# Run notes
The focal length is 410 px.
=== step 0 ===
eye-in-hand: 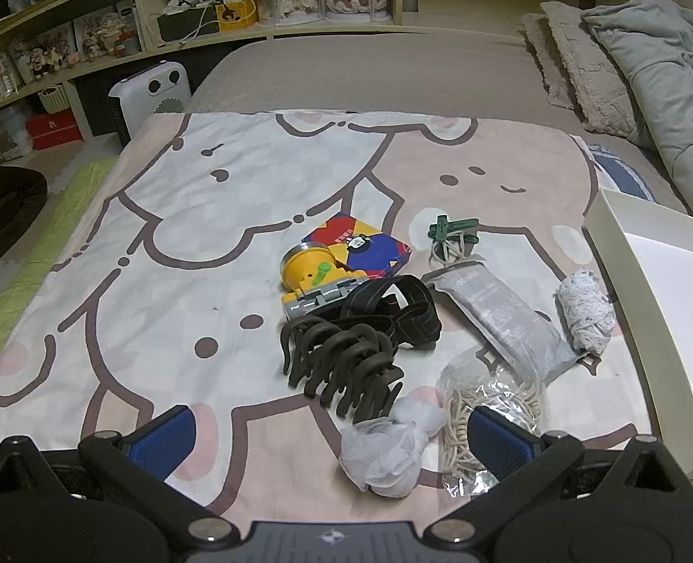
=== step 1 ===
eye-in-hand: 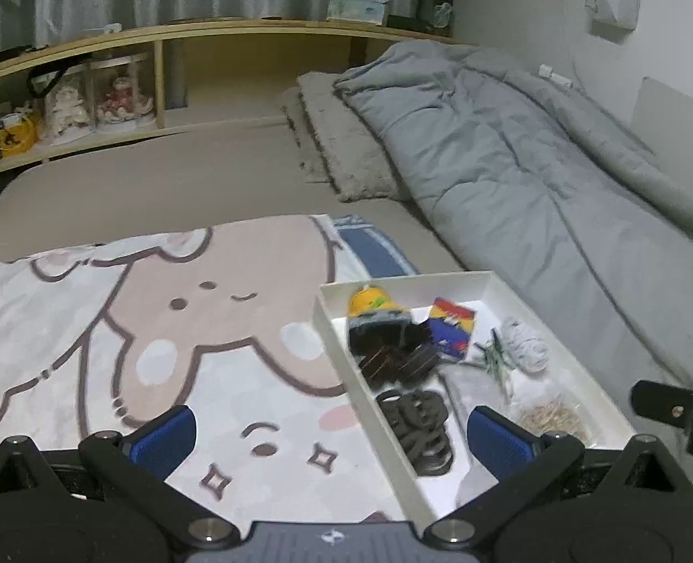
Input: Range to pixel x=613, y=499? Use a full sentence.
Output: From the viewpoint of this photo, pixel x=613, y=499 is 5.8 cm away.
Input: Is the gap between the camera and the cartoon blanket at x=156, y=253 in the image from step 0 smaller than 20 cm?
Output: no
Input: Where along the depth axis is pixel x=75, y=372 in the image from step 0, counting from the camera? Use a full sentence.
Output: Measured from the camera, pixel x=75, y=372 in the image from step 0 is 29.4 cm away.
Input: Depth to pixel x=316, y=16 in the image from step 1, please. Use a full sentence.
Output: The estimated depth of pixel x=316, y=16 in the image from step 1 from the camera is 120.6 cm.
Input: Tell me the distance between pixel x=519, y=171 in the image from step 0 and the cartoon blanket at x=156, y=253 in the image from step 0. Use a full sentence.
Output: A straight line from pixel x=519, y=171 in the image from step 0 to the cartoon blanket at x=156, y=253 in the image from step 0 would be 46.8 cm long.
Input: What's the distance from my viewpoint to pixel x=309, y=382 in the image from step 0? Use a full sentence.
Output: Measured from the camera, pixel x=309, y=382 in the image from step 0 is 29.7 cm away.
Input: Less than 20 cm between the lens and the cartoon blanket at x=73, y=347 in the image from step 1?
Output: no
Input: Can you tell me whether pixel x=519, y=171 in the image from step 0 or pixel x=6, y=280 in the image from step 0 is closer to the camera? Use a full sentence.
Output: Of pixel x=519, y=171 in the image from step 0 and pixel x=6, y=280 in the image from step 0, the one in front from the camera's view is pixel x=519, y=171 in the image from step 0.
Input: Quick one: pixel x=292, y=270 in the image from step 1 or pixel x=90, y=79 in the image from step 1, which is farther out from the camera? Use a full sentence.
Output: Checking pixel x=90, y=79 in the image from step 1 against pixel x=292, y=270 in the image from step 1, the farther from the camera turns out to be pixel x=90, y=79 in the image from step 1.
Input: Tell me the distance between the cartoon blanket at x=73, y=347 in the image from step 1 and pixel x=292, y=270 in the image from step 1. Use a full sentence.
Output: The 3D distance between the cartoon blanket at x=73, y=347 in the image from step 1 and pixel x=292, y=270 in the image from step 1 comes to 31.2 cm.
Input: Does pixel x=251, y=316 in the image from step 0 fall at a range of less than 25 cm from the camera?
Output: no
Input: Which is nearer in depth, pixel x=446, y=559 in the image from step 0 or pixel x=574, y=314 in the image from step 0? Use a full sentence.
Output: When pixel x=446, y=559 in the image from step 0 and pixel x=574, y=314 in the image from step 0 are compared by distance to the camera, the closer is pixel x=446, y=559 in the image from step 0.
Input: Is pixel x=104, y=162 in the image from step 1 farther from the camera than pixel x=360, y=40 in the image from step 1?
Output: no
